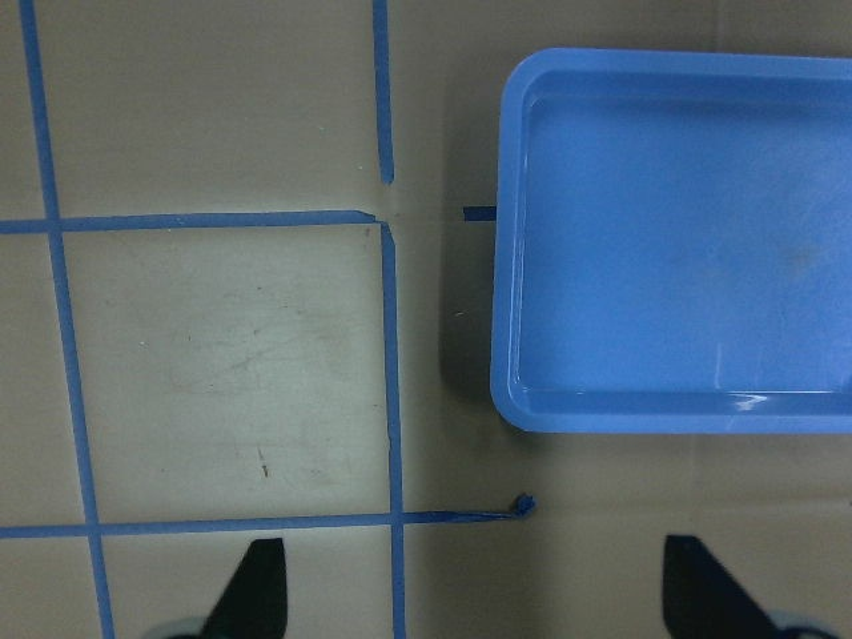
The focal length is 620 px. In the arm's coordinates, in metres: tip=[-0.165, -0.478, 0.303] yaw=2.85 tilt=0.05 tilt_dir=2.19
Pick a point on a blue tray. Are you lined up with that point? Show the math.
Blue tray: at (672, 276)
Going straight down, the gripper lands at: (431, 338)
Gap right in the image ~ 0.183 m
Gap up in the image ~ 0.044 m
Image right, in the arm's axes = (cos(yaw), sin(yaw)) = (cos(2.85), sin(2.85)) = (-0.958, 0.287)
Image up, in the arm's axes = (-sin(yaw), cos(yaw)) = (-0.287, -0.958)
Move = gap right * image right + gap up * image up = 0.183 * (-0.958, 0.287) + 0.044 * (-0.287, -0.958) = (-0.188, 0.010) m
Target = tip + move = (-0.165, -0.478) + (-0.188, 0.010) = (-0.353, -0.468) m
Distance to move = sqrt((-0.188)**2 + 0.010**2) = 0.188 m
Lined up (within 0.02 m)? 0.188 >= 0.02, so no
